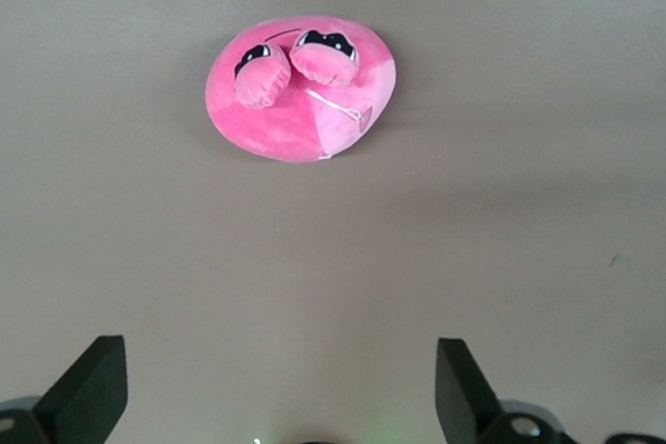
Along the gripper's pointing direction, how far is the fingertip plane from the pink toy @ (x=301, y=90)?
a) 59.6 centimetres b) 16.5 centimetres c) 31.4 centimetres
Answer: c)
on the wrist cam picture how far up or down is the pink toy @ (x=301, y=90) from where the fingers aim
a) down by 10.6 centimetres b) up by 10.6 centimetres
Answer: b)
